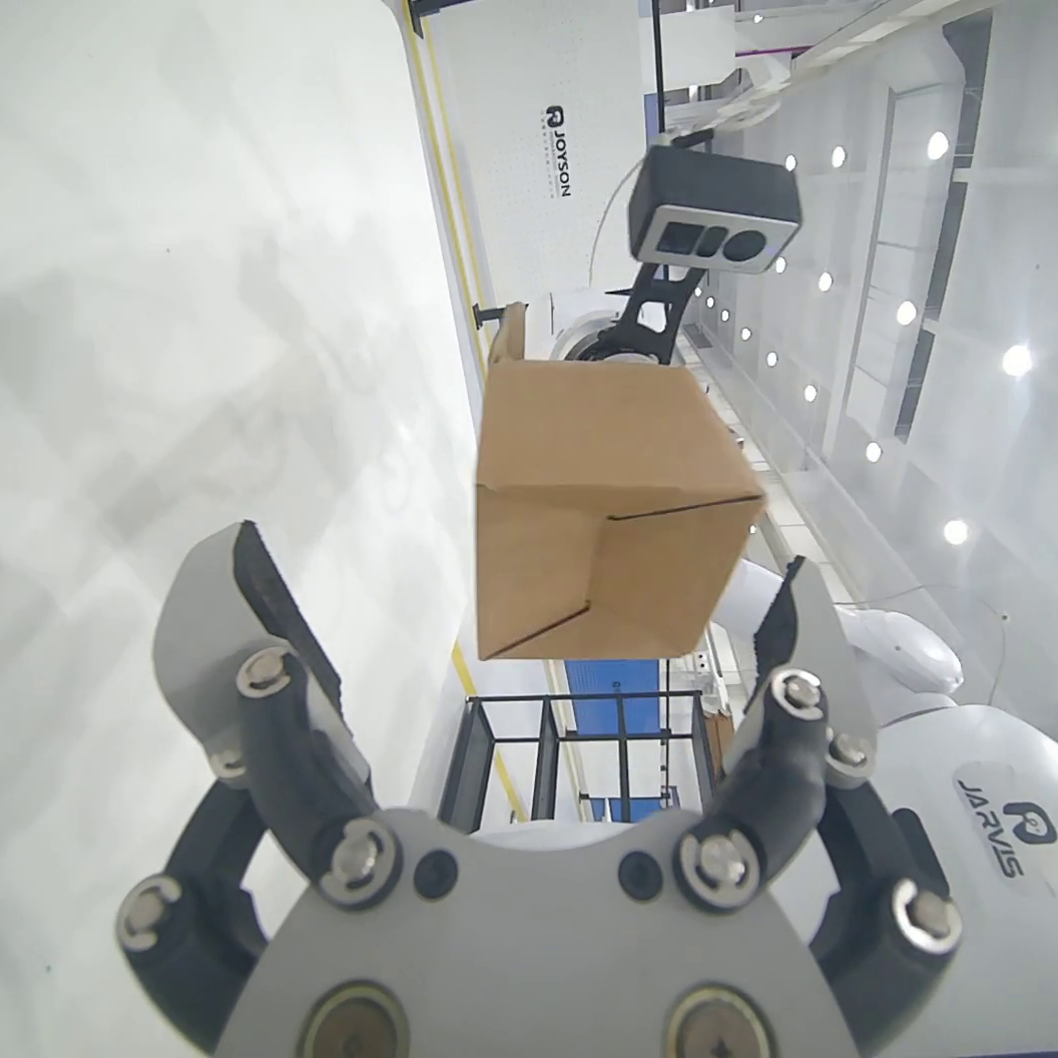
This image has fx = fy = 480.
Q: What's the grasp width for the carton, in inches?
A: 3 inches
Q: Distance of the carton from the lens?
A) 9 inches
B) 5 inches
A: B
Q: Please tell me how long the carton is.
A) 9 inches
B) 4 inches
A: B
